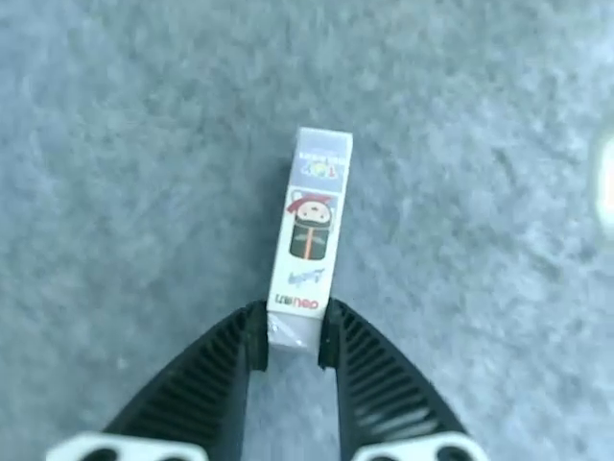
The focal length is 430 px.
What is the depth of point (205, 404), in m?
0.086
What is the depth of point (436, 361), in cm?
13.3
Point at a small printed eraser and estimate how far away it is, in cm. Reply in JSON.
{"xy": [305, 254], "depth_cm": 11.3}
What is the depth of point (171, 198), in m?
0.133
